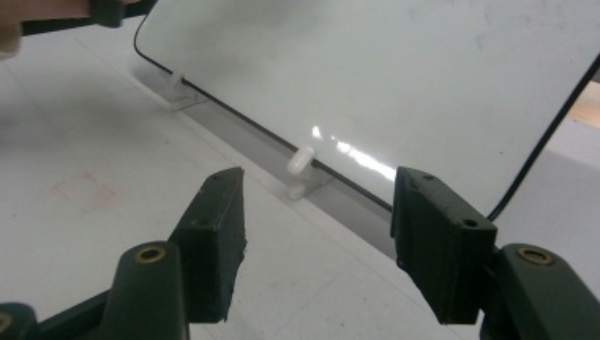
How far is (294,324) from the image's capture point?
178 mm

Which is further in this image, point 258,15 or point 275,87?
point 258,15

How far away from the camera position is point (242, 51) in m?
0.30

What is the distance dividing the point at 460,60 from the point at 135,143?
25.7 cm

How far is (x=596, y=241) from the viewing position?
23.3cm

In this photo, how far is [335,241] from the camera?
0.22 meters

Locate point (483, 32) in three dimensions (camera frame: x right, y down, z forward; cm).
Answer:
(11.3, -8.4, 21.5)

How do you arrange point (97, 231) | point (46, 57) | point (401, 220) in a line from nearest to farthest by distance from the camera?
point (401, 220) → point (97, 231) → point (46, 57)

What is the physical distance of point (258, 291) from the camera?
0.19 metres

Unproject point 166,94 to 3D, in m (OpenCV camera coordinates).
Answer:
(-0.142, -0.080, 0.360)

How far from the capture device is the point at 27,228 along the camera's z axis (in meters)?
0.21

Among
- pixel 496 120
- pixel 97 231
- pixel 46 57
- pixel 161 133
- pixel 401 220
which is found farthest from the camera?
pixel 46 57

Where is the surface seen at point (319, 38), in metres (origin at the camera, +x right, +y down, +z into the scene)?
(0.015, -0.101, 0.266)

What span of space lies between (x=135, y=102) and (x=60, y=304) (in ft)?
0.72

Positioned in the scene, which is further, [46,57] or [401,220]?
[46,57]

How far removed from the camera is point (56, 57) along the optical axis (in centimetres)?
41.3

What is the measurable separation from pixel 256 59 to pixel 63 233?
191 millimetres

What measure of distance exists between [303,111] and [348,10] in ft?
0.28

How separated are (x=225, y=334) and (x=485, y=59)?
21.5cm

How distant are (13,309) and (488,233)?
8.8cm

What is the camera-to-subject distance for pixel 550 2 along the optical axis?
20.4cm

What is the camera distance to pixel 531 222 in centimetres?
24.3

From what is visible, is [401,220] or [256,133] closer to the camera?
[401,220]
